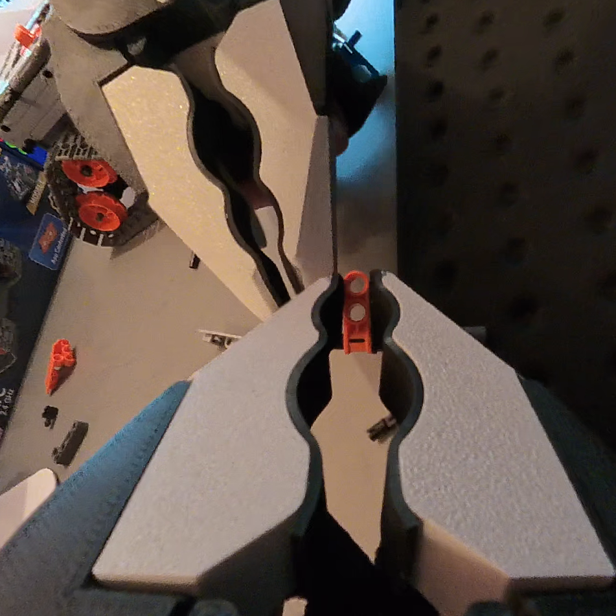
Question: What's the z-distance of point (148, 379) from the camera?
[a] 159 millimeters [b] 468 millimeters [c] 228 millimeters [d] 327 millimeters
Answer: d

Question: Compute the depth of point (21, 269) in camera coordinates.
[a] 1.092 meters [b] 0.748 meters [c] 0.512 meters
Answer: c

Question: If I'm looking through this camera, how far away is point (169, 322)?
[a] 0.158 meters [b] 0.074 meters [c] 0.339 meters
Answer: c

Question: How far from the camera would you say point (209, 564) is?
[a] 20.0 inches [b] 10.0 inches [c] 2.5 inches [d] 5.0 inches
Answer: c

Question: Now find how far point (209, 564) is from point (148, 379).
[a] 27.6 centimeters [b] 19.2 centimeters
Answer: a

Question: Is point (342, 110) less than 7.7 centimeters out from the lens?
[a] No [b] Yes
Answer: a

